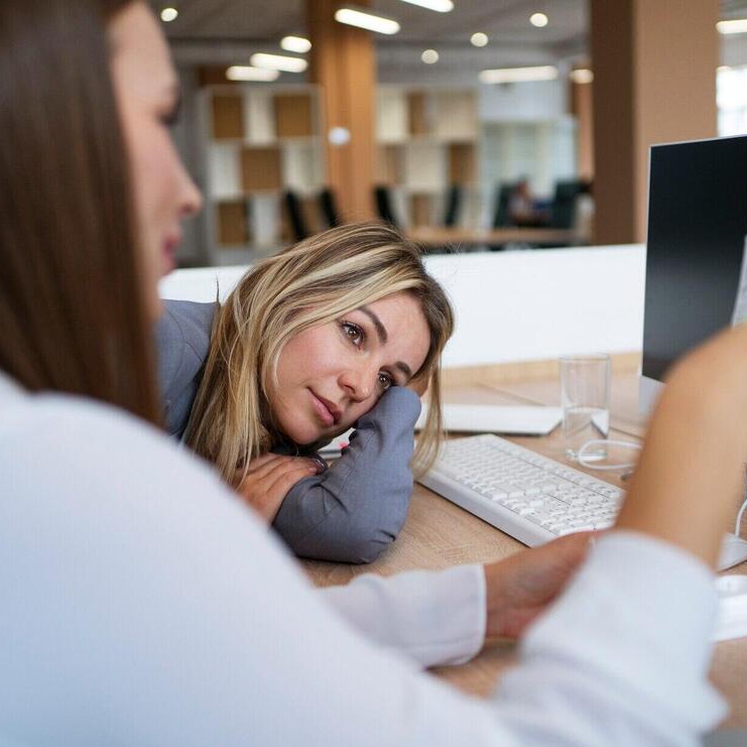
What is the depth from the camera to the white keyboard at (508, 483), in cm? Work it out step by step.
Opposite edges: (438, 453), (609, 527)
Physical span across the line of sight ≈ 23.0 cm
Span in the image = √((609 - 438)² + (527 - 453)²) = 186 px
Focal length ≈ 1060 px
Distance = focal length × physical span / span in the image = 1060 × 23.0 / 186 = 131.1 cm
